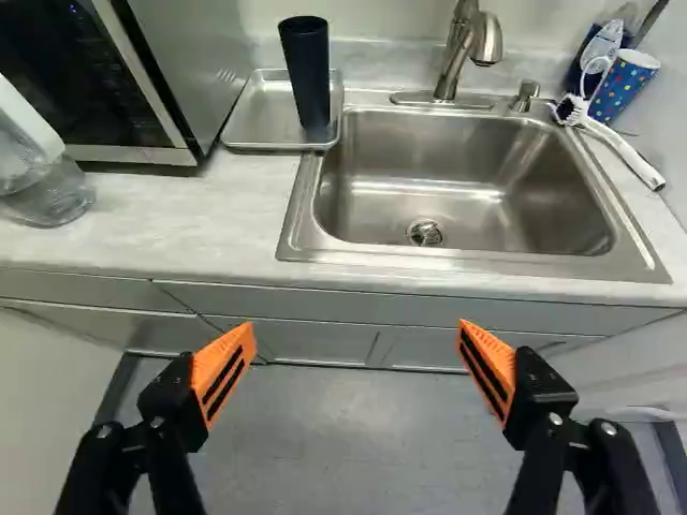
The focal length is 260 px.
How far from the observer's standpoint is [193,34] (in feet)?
1.247

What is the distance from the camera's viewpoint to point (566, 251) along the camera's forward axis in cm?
49.3

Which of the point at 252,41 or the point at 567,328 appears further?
the point at 252,41

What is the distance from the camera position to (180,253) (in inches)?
15.44

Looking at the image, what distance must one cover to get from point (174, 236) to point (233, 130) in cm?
22.2

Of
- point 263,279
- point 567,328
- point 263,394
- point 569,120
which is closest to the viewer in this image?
point 263,279

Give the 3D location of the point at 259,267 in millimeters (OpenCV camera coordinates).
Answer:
(-142, 2, 384)

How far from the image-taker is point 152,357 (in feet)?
3.340

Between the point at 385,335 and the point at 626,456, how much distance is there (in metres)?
0.480

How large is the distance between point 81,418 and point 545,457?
1290 millimetres

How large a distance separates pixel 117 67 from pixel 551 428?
53.2 centimetres

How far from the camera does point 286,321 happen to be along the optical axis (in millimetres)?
513

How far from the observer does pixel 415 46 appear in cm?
58.2

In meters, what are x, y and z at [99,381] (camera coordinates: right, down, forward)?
(-0.898, 0.406, 0.875)

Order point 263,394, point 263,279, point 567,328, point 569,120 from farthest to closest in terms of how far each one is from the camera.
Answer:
point 263,394, point 569,120, point 567,328, point 263,279

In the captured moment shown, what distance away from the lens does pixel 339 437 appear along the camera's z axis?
0.863 meters

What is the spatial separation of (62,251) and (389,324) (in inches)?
22.02

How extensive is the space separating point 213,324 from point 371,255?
38.9 cm

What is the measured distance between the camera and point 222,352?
0.457 feet

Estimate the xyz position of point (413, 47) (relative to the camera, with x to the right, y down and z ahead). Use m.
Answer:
(0.139, -0.508, 0.584)

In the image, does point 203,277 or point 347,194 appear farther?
point 347,194

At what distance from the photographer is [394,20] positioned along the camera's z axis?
1.843 feet

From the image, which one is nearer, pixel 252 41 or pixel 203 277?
pixel 203 277
